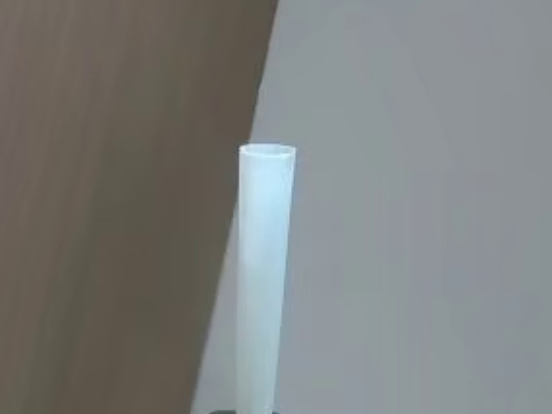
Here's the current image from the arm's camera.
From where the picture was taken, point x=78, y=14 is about 51.2 centimetres away.
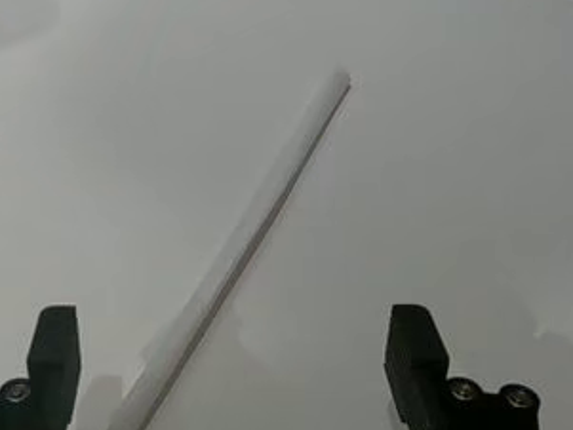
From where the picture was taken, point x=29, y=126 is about 24.8 centimetres away.
